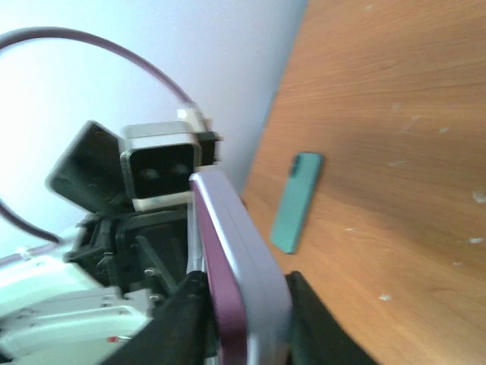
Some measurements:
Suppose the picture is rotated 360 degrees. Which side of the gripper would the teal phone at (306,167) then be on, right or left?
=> Right
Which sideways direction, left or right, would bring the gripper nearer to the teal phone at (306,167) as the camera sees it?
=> Right
